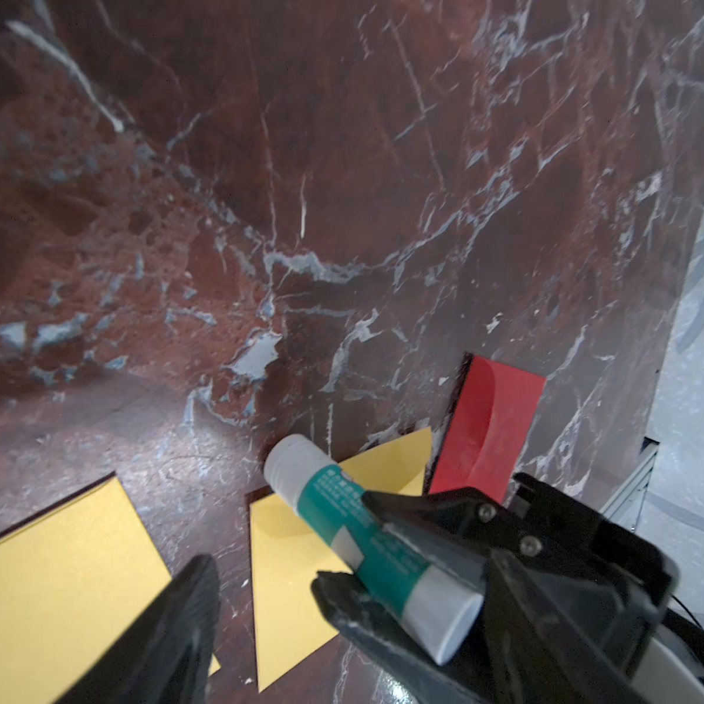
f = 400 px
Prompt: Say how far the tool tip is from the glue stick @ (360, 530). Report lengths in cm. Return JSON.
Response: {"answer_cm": 4}

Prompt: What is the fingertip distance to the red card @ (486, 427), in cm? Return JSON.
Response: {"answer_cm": 19}

